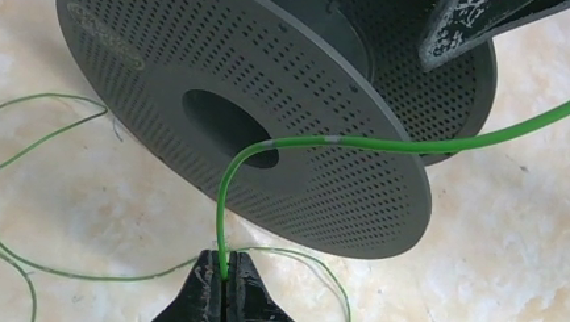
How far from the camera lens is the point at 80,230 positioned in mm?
330

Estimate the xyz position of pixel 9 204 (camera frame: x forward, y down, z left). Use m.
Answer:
(0.320, 0.026, 0.163)

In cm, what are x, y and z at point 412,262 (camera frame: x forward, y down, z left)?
(40.1, 7.1, -8.7)

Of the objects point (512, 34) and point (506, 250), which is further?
point (512, 34)

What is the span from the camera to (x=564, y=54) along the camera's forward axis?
50.1cm

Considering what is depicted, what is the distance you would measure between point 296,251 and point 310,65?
205 millimetres

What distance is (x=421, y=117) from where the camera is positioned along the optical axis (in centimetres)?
25.3

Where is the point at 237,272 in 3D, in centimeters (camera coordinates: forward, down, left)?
(12.4, 2.5, 1.1)

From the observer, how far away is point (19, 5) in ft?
1.16

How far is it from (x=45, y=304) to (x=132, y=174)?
0.09 meters

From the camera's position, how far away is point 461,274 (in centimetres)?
41.2

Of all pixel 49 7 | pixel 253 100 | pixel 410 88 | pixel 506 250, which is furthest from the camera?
pixel 506 250

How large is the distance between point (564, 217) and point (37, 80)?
0.40m

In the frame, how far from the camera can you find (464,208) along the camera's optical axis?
427mm

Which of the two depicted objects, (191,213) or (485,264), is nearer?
(191,213)

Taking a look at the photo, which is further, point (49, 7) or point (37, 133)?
point (49, 7)

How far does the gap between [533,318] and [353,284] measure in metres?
0.14

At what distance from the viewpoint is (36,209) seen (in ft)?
1.06

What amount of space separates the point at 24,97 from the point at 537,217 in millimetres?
377

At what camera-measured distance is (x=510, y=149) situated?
17.94 inches

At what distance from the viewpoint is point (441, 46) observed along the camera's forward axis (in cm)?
21.0

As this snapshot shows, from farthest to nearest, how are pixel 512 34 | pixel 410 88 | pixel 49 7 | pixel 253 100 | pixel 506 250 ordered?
pixel 512 34, pixel 506 250, pixel 49 7, pixel 410 88, pixel 253 100

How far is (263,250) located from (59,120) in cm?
15.3
